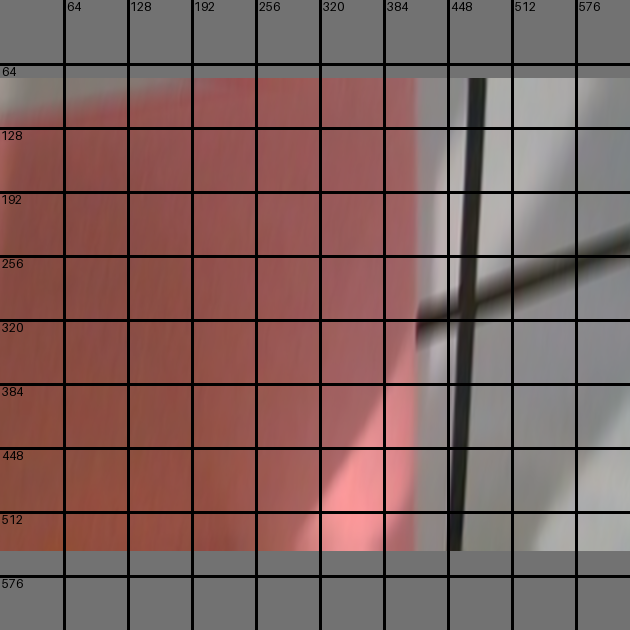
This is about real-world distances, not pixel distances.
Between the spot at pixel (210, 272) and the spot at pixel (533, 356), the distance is 6.8 cm.
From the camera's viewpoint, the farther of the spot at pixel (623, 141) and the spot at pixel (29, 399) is the spot at pixel (623, 141).
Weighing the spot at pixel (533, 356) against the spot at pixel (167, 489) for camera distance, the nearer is the spot at pixel (167, 489).
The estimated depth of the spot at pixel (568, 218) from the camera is 12.9 cm.
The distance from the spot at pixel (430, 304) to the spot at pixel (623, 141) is 5.1 cm.
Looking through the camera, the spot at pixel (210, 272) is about 8.1 cm away.
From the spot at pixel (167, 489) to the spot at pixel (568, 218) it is 7.8 cm.
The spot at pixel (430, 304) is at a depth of 10.9 cm.
